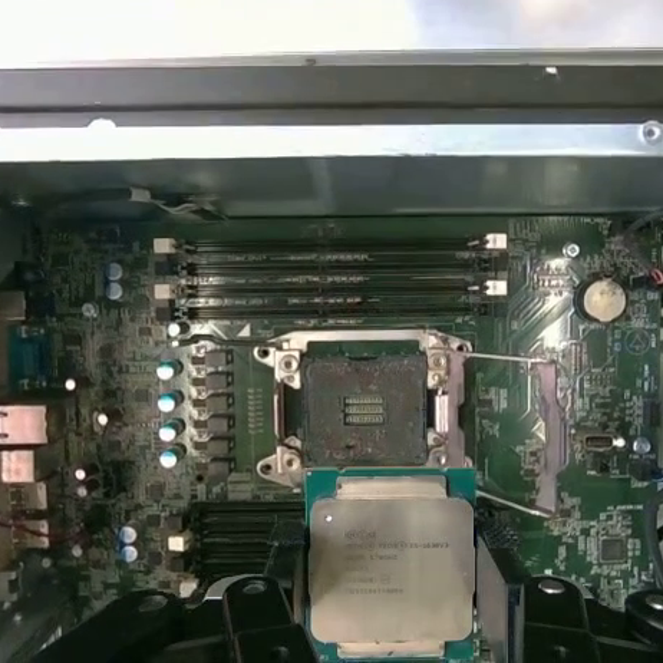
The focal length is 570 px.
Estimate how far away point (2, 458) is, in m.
0.244
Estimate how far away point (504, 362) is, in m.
0.274
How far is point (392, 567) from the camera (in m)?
0.148
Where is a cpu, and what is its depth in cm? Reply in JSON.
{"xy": [393, 570], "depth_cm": 14.8}
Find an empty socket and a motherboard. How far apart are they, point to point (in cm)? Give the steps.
Empty socket: pixel (363, 402), depth ≈ 27.1 cm
Motherboard: pixel (116, 332), depth ≈ 27.1 cm
Gap across the image ≈ 12.3 cm
Depth gap = 27.1 - 27.1 = 0.0 cm
Distance = √(gap across the image² + depth gap²) = √(12.3² + 0.0²) = 12.3 cm
